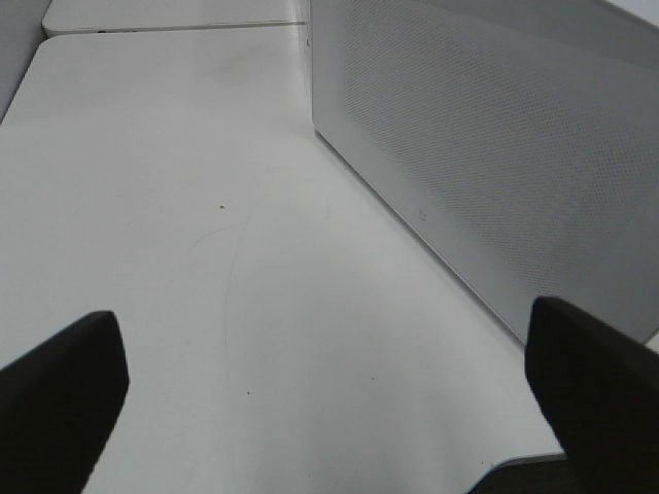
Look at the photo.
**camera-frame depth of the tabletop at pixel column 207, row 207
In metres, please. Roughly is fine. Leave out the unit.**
0.48

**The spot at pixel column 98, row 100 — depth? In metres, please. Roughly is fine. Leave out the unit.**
0.59

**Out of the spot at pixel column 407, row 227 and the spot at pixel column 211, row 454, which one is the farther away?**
spot at pixel column 407, row 227

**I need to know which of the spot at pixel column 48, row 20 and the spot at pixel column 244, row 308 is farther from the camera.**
spot at pixel column 48, row 20

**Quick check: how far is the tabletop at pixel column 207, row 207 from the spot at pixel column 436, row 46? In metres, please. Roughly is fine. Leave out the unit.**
0.26

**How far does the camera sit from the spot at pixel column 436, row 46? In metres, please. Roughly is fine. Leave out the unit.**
0.32

